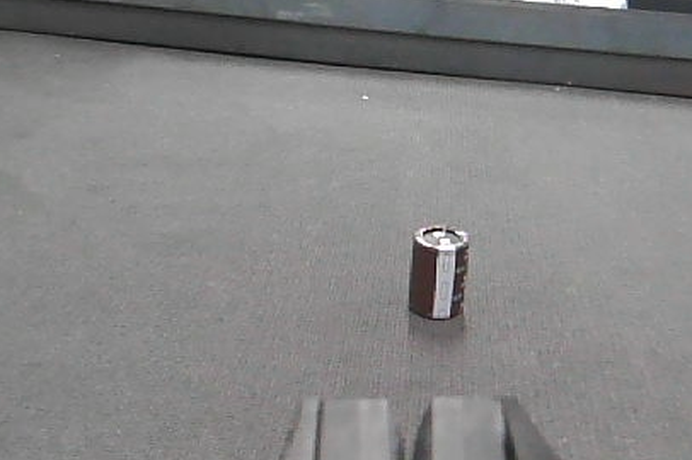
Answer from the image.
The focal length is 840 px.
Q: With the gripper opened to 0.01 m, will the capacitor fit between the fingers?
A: no
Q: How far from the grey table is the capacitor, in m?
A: 0.178 m
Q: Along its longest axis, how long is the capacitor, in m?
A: 0.050 m
